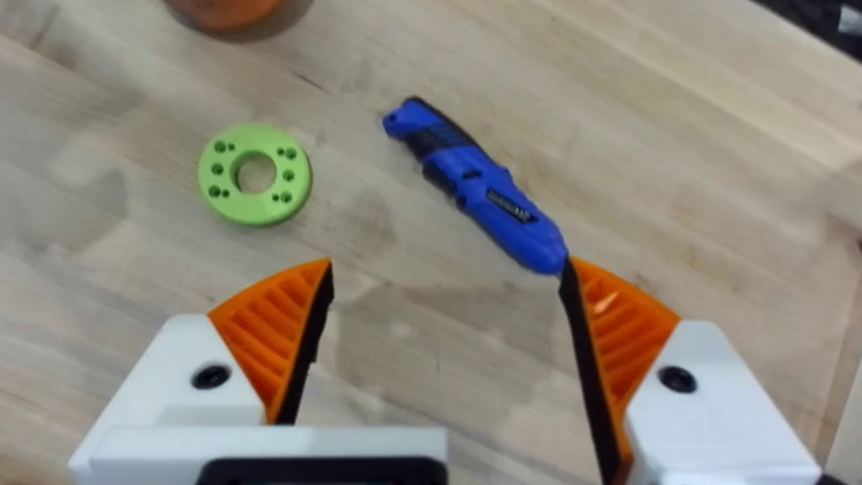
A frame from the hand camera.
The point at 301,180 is 0.8 in above the table.
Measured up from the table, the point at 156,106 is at 0.0 in.
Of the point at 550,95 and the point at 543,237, the point at 543,237 is higher.
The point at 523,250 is 1.4 in above the table.
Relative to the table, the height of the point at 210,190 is 0.7 in.
